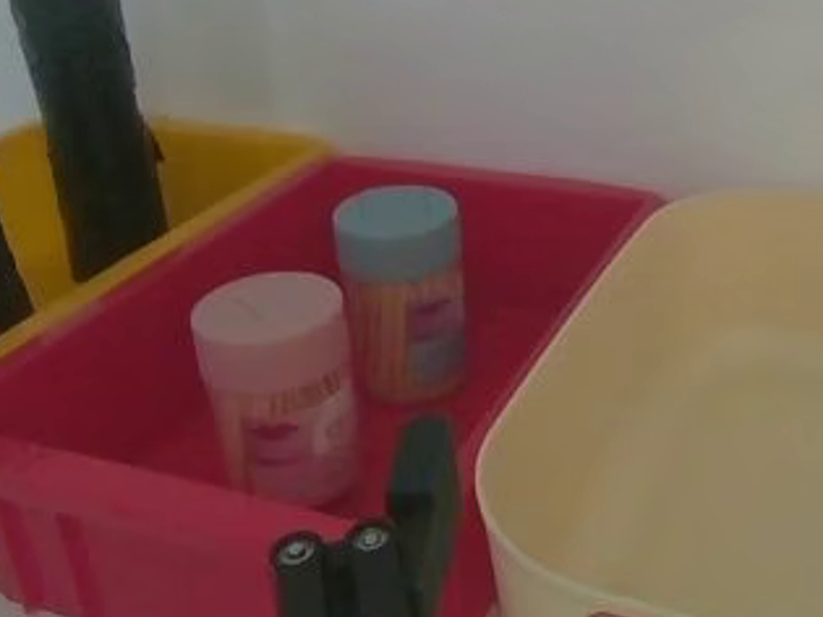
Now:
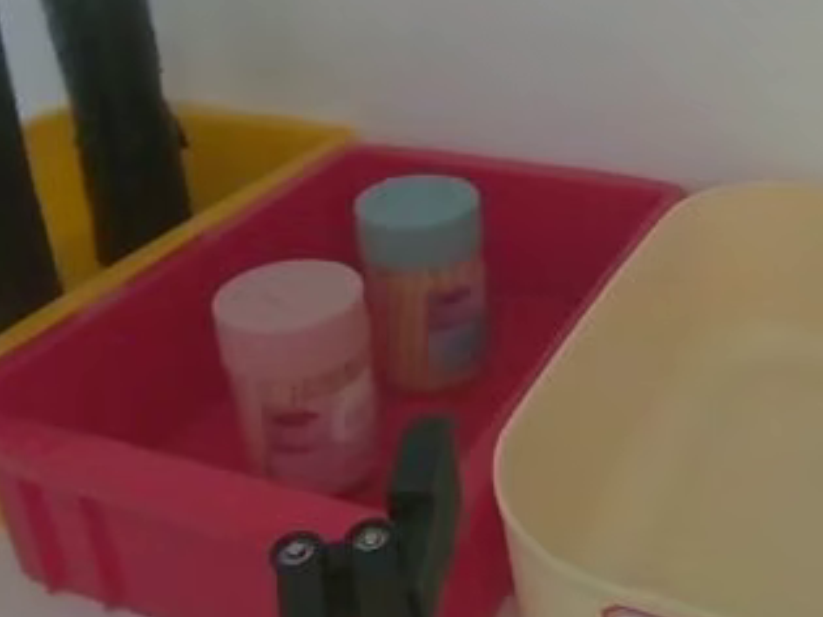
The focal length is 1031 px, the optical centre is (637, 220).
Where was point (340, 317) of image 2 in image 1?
[320, 329]
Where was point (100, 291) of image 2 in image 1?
[74, 307]
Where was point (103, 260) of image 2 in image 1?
[77, 276]
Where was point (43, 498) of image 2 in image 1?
[19, 515]
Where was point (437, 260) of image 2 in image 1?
[416, 270]
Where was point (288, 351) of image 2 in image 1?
[267, 363]
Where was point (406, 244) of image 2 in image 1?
[385, 255]
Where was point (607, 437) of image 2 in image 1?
[589, 445]
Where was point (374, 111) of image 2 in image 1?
[351, 122]
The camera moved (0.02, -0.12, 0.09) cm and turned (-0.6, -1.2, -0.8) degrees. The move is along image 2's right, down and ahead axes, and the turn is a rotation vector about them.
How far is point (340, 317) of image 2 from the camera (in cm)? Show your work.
In image 1: (320, 329)
Lens distortion: small
Corrected for the turn = (320, 329) rotated by (0.6, 1.2, 0.8) degrees = (342, 313)
Shift in y = 313 − 317 = -4 px, too small to triangulate
Estimated depth ≈ 33.4 cm
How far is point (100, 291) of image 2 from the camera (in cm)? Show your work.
In image 1: (74, 307)
Lens distortion: small
Corrected for the turn = (74, 307) rotated by (0.6, 1.2, 0.8) degrees = (101, 288)
Shift in y = 288 − 291 = -3 px, too small to triangulate
Estimated depth ≈ 36.8 cm
